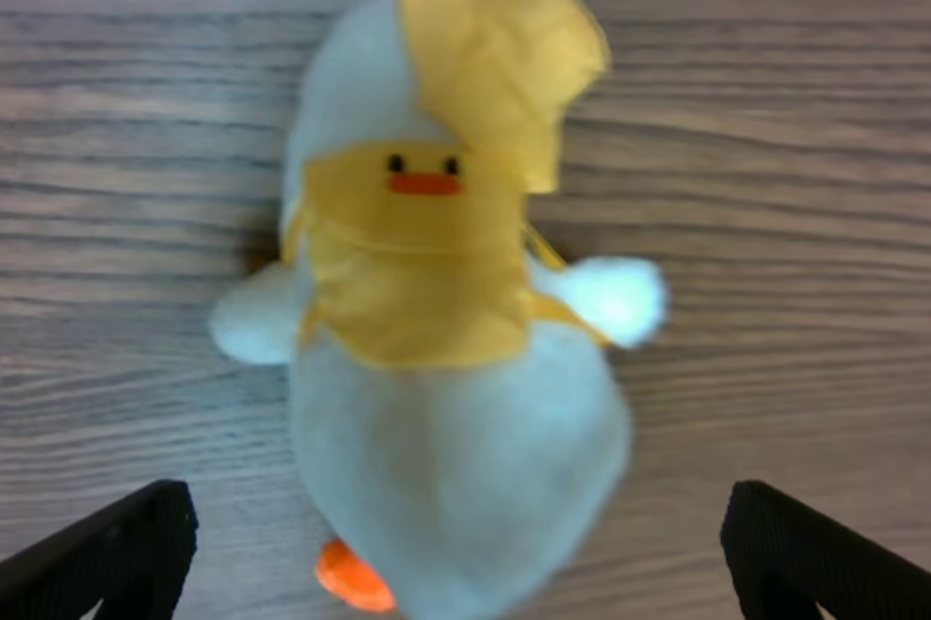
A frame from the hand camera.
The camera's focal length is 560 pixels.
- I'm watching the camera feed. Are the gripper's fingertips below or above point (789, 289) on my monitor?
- below
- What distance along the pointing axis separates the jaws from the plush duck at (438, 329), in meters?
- roughly 0.015 m
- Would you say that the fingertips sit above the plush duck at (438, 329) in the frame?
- no
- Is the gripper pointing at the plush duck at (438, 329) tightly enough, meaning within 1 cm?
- no
